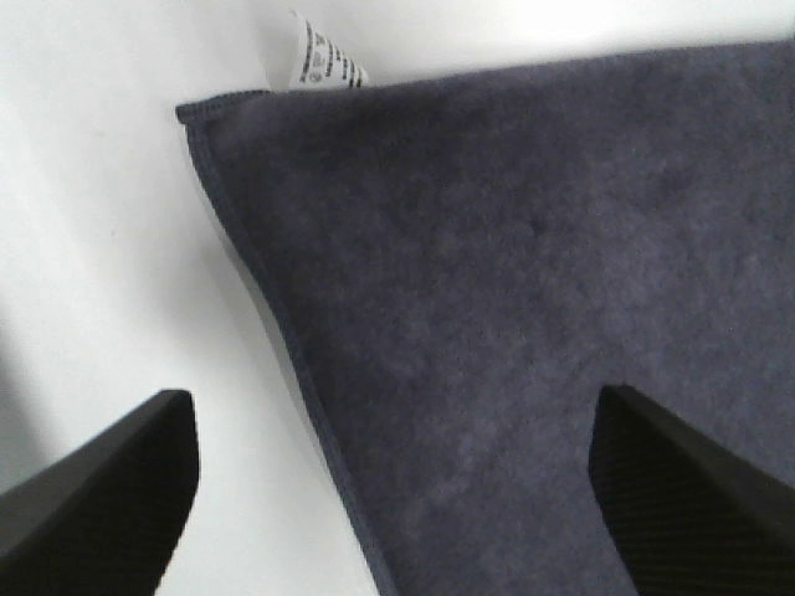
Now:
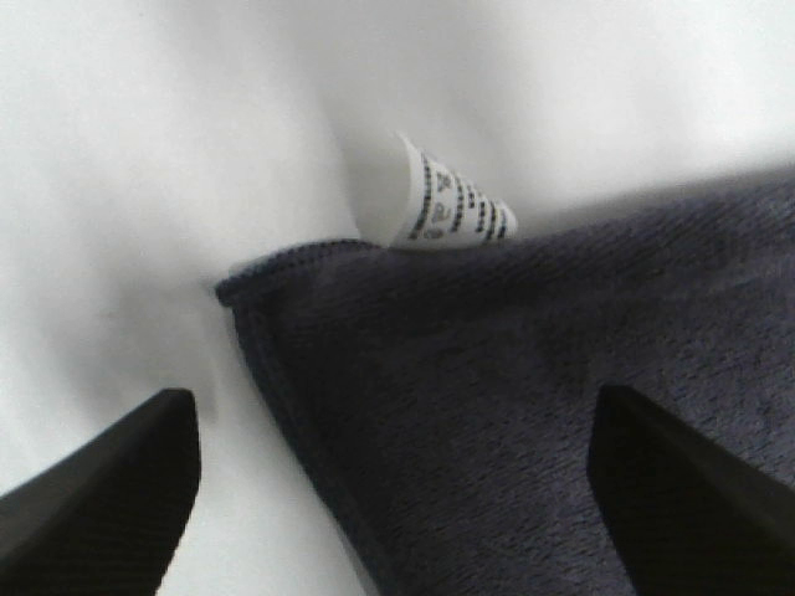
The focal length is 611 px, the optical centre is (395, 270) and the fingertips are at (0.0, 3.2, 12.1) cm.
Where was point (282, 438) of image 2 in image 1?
[219, 227]
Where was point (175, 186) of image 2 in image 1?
[142, 43]
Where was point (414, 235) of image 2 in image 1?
[302, 77]
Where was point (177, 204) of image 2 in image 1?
[142, 55]
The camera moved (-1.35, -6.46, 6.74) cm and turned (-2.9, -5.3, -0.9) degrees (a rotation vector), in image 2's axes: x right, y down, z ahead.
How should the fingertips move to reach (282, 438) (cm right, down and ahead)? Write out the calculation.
In image 1: (219, 227)
Lens distortion: small
With the camera's turn undone = (219, 227) rotated by (2.9, 5.3, 0.9) degrees = (279, 195)
Parallax in y = 195 - 438 = -243 px
Pixels from centre = 195 - 270 = -75 px
Depth = (focal length * move down - pixels from centre * move ahead) / parallax = (611 * (-6.46) - (-75) * 6.74) / (-243) = (-3947.06 - (-505.5)) / (-243) = -3441.56 / (-243) = 14.2 cm
Right of the camera = (x - centre x) * depth / focal length = (282 - 395) * 14.2 / 611 = -2.6 cm
Down from the camera = (y - centre y) * depth / focal length = (438 - 270) * 14.2 / 611 = 3.9 cm
From the fingertips = (right, down, depth) - fingertips = (-2.6, 3.9, 14.2) - (0.0, 3.2, 12.1) = (-2.6, 0.7, 2.1) cm
Between the fingers? no
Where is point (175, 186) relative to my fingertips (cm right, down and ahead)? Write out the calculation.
In image 1: (142, 43)
Lens distortion: small
With the camera's turn undone = (142, 43) rotated by (2.9, 5.3, 0.9) degrees = (205, 12)
Parallax in y = 12 - 186 = -174 px
Pixels from centre = 12 - 270 = -258 px
Depth = (focal length * move down - pixels from centre * move ahead) / parallax = (611 * (-6.46) - (-258) * 6.74) / (-174) = (-3947.06 - (-1738.92)) / (-174) = -2208.14 / (-174) = 12.7 cm
Right of the camera = (x - centre x) * depth / focal length = (175 - 395) * 12.7 / 611 = -4.6 cm
Down from the camera = (y - centre y) * depth / focal length = (186 - 270) * 12.7 / 611 = -1.7 cm
From the fingertips = (right, down, depth) - fingertips = (-4.6, -1.7, 12.7) - (0.0, 3.2, 12.1) = (-4.6, -4.9, 0.6) cm
Between the fingers? no
